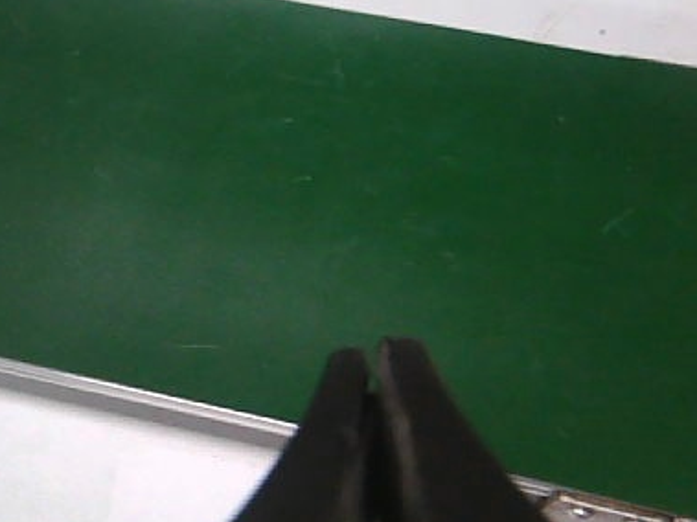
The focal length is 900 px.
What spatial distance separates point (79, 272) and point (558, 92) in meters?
0.171

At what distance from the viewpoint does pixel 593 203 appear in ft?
0.968

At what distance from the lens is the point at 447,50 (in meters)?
0.316

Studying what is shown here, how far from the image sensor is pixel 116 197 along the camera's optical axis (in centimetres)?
30.7

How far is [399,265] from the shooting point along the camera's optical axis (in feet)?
0.959

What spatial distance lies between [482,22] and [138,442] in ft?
0.747

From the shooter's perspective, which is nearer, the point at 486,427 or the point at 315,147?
the point at 486,427

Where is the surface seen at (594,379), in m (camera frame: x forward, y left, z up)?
(0.277, -0.074, -0.035)

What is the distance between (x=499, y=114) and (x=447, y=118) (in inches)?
0.70

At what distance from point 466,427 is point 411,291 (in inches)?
7.72

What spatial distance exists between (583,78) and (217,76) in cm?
12.9

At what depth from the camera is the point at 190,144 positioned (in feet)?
1.022

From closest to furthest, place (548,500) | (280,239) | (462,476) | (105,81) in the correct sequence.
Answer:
(462,476) → (548,500) → (280,239) → (105,81)

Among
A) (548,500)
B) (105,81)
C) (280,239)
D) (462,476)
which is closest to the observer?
(462,476)

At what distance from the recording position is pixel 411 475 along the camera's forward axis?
3.36 inches

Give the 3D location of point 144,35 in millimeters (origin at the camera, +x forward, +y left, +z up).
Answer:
(327, 75, 82)

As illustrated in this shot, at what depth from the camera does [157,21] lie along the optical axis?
1.077 feet

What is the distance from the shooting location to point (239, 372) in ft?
0.933

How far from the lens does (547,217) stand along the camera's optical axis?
0.966ft

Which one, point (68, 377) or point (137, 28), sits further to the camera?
point (137, 28)

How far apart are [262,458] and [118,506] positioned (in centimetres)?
5.3

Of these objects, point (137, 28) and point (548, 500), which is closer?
point (548, 500)

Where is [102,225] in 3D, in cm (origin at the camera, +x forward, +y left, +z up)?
(30.4, 8.2, 1.2)
